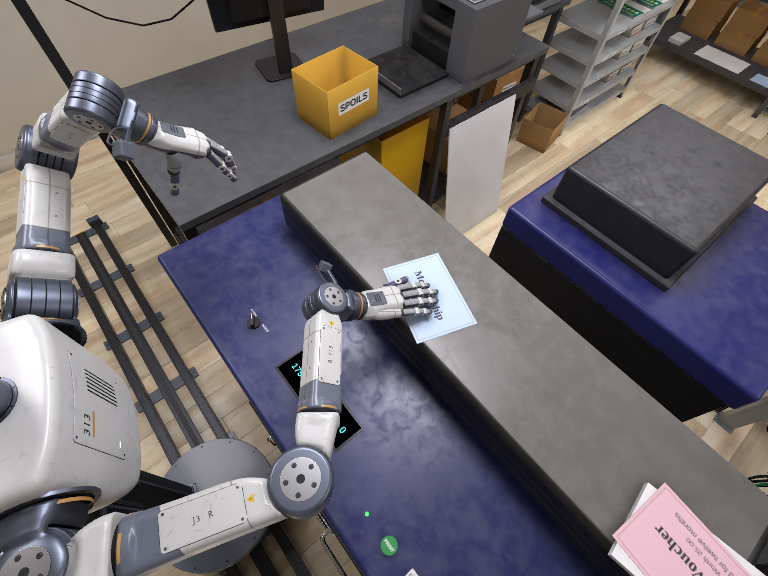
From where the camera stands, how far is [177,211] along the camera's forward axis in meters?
1.362

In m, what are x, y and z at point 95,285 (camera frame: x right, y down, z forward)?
(-1.647, -0.014, 2.299)

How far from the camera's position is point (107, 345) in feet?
6.907

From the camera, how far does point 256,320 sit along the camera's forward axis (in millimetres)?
1033

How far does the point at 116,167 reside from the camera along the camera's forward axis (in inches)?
111.57

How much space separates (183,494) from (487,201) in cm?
221.4

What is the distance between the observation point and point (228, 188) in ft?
4.687

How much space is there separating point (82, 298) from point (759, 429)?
3643mm

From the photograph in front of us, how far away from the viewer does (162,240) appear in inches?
98.61

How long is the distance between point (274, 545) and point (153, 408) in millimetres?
847

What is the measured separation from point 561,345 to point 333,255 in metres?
0.571

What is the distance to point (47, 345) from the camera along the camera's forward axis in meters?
0.617

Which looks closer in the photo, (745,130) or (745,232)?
(745,232)

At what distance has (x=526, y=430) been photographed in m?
0.782

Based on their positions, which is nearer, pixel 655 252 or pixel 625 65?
pixel 655 252

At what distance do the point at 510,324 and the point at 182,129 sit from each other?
30.56 inches

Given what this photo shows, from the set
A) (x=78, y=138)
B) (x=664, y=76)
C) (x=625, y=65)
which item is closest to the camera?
(x=78, y=138)

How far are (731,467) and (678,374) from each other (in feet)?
1.692

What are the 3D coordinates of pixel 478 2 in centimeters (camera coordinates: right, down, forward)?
(37.5, -113.4, 159.9)

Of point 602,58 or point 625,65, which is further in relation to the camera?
point 625,65

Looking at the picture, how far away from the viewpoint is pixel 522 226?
1.391 meters

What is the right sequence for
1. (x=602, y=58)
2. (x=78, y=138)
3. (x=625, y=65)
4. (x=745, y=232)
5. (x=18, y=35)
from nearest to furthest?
(x=78, y=138)
(x=745, y=232)
(x=18, y=35)
(x=602, y=58)
(x=625, y=65)

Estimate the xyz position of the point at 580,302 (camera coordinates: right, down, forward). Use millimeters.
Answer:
(670, 49, 1372)
